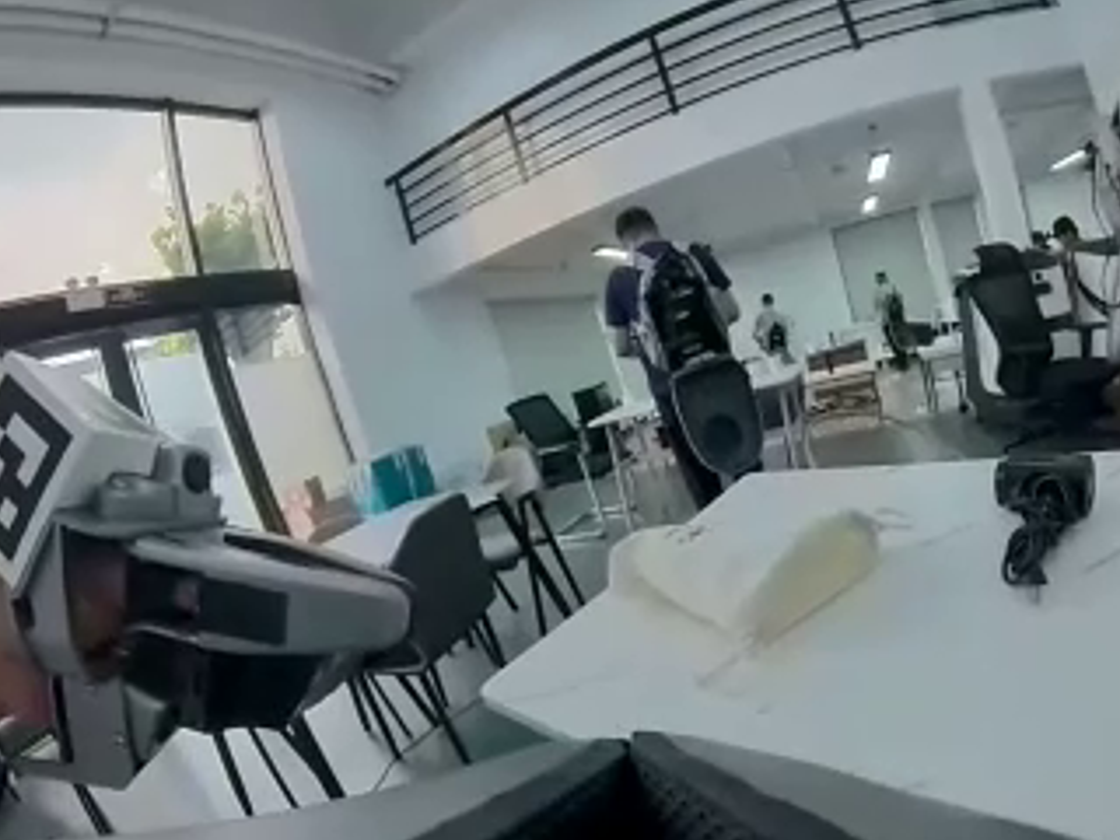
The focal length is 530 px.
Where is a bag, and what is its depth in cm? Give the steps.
Location: (680, 316)
Endpoints: (657, 258), (691, 361)
Apparent size = √((691 − 657)² + (361 − 258)²) = 108 px
True size ≈ 42.7 cm
Distance from the camera = focal length × true size ÷ apparent size = 530 × 42.7 ÷ 108 = 209.5 cm
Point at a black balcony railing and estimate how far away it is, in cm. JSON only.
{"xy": [523, 138], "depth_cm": 437.1}
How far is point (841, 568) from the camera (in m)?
0.580
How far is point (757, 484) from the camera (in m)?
1.004
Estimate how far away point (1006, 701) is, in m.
0.348
